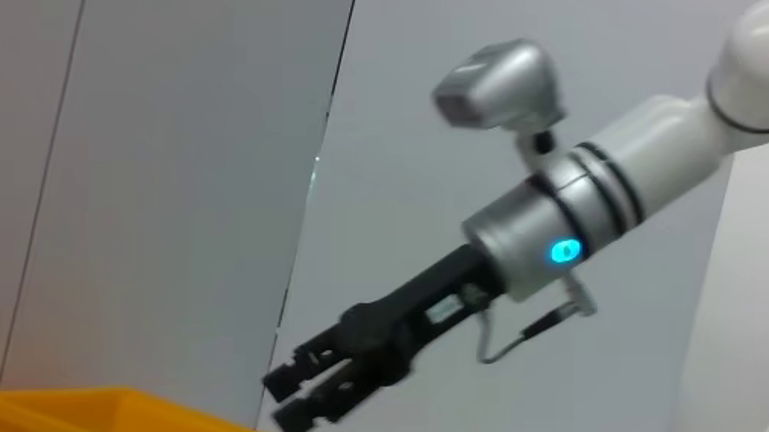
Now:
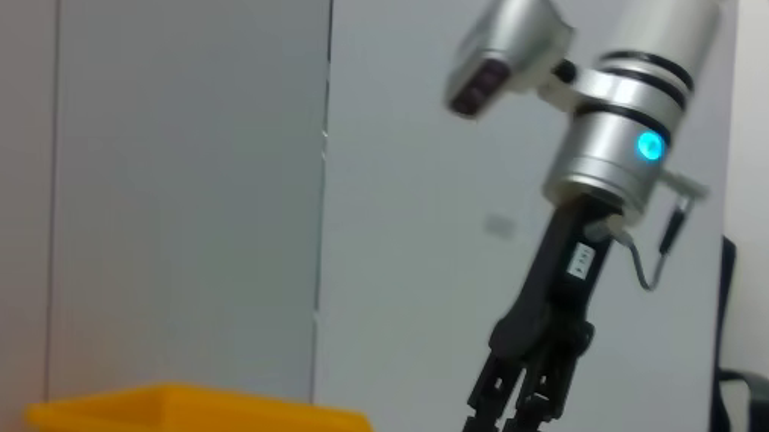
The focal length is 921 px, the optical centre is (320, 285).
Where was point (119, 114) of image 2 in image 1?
[128, 105]
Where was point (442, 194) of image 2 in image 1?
[426, 242]
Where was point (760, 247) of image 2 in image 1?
[695, 340]
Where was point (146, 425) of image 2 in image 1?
[98, 430]
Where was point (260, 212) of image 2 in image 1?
[244, 228]
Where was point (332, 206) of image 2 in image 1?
[314, 234]
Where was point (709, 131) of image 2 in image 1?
[698, 229]
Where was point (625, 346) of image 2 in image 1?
[581, 425]
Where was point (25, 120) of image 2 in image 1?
[35, 95]
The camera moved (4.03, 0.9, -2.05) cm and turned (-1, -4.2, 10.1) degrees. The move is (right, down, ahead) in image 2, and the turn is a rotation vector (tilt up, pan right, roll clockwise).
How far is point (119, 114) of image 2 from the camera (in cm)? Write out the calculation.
Same point in image 1: (128, 105)
Lens distortion: small
Corrected for the turn = (128, 105) rotated by (1, 4.2, -10.1) degrees = (167, 121)
Shift in x = 167 - 119 = 48 px
Pixels from centre = 167 - 320 = -153 px
Depth = (focal length · move right - pixels from centre · move ahead) / shift = (921 · 4.03 - (-153) · (-2.05)) / 48 = (3711.63 - 313.65) / 48 = 3397.98 / 48 = 70.8 cm
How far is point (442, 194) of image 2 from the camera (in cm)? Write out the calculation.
Same point in image 1: (426, 242)
Lens distortion: small
Corrected for the turn = (426, 242) rotated by (1, 4.2, -10.1) degrees = (484, 201)
Shift in x = 484 - 442 = 42 px
Pixels from centre = 484 - 320 = 164 px
Depth = (focal length · move right - pixels from centre · move ahead) / shift = (921 · 4.03 - 164 · (-2.05)) / 42 = (3711.63 - (-336.2)) / 42 = 4047.83 / 42 = 96.4 cm
